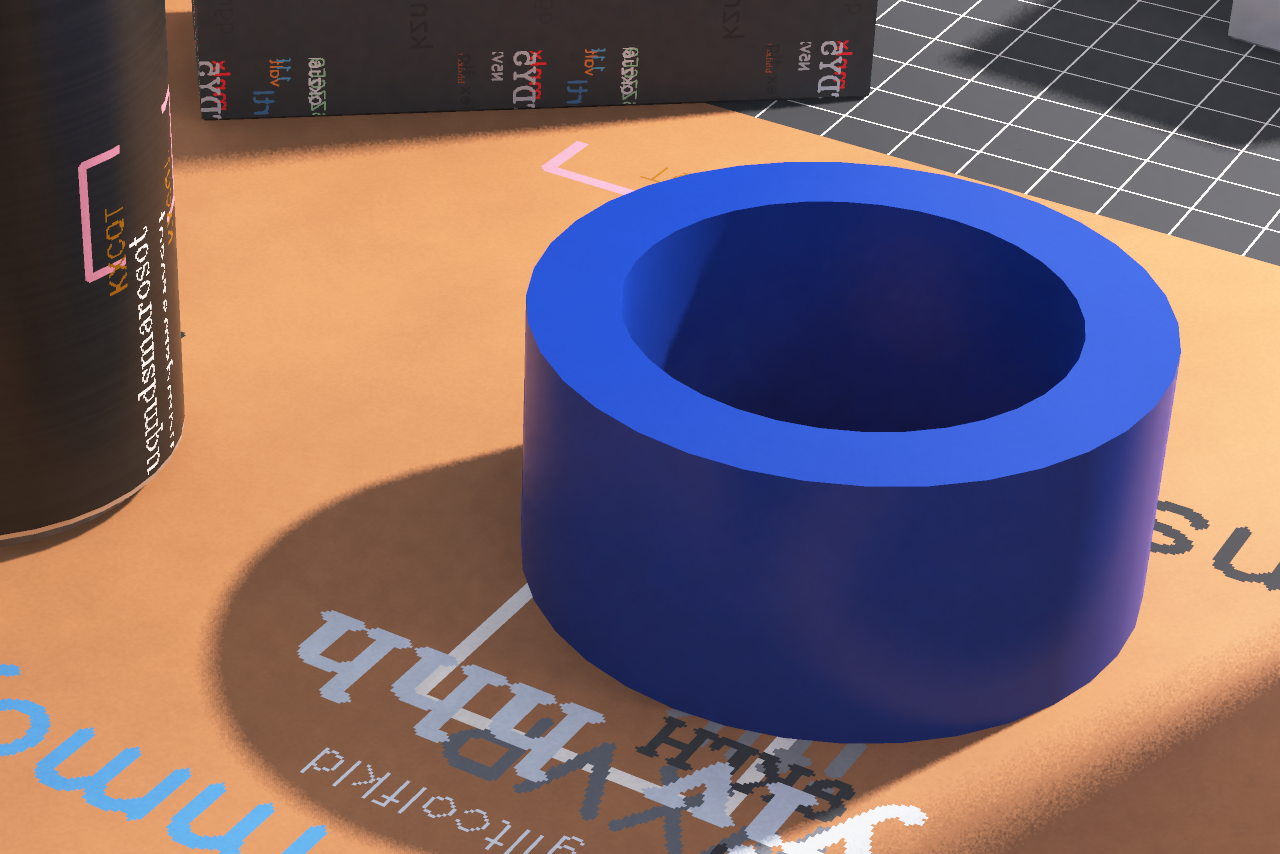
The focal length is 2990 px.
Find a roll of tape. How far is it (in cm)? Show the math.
Position in the image: (833, 526)
Edge pixels: (523, 426), (1160, 479)
Size in the image = √((1160 - 523)² + (479 - 426)²) = 639 px
True size ≈ 10.3 cm
Distance from the camera = focal length × true size / size in the image = 2990 × 10.3 / 639 = 48.2 cm
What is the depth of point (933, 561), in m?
0.452
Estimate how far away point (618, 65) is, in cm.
65.4
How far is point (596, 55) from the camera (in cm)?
65.2
